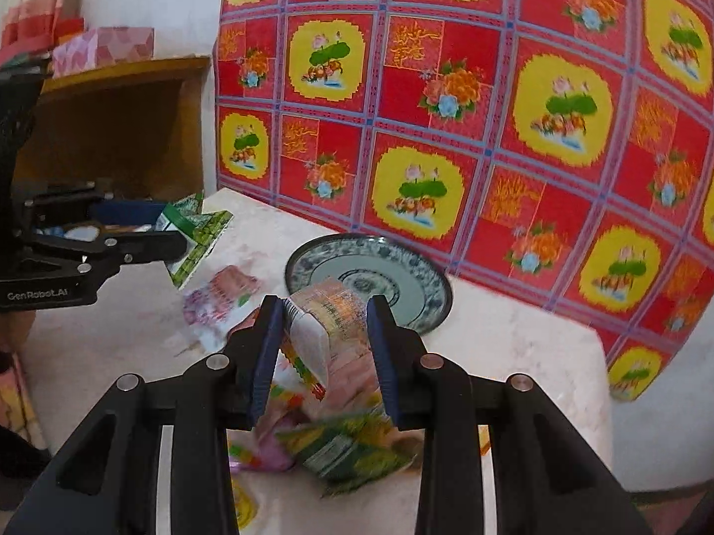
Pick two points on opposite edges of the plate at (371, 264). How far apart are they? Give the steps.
True span ≈ 17.7 cm
Opposite edges: (294, 251), (451, 301)
Apparent span = √((451 - 294)² + (301 - 251)²) = 165 px
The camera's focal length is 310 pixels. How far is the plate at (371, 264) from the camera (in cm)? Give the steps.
Distance from the camera = focal length × true span / apparent span = 310 × 17.7 / 165 = 33.3 cm
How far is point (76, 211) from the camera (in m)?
0.157
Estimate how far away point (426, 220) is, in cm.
37.0
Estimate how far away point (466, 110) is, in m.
0.294
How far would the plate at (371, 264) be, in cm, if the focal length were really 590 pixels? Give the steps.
Distance from the camera = focal length × true span / apparent span = 590 × 17.7 / 165 = 63.3 cm
